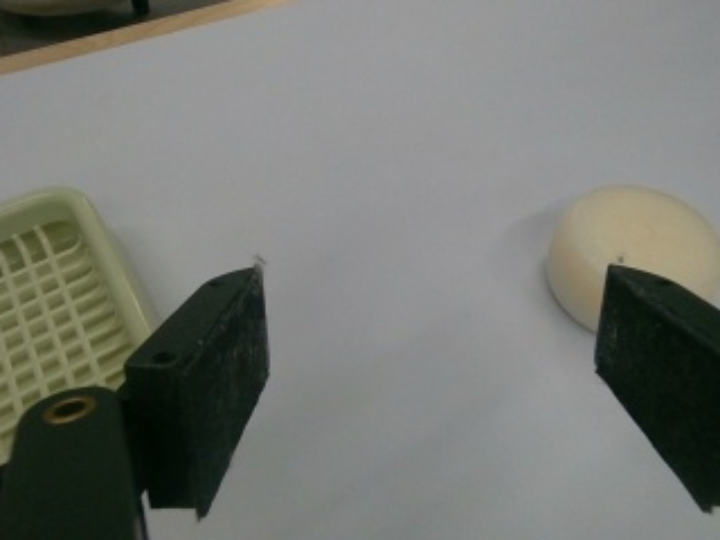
less depth (the spot at pixel (100, 518) vs the spot at pixel (275, 79)): The spot at pixel (100, 518)
depth order the spot at pixel (417, 91) vs the spot at pixel (424, 408) - farther: The spot at pixel (417, 91)
closer to camera (the spot at pixel (138, 376) vs the spot at pixel (30, 379)): The spot at pixel (138, 376)
camera depth of the spot at pixel (534, 518): 16 centimetres
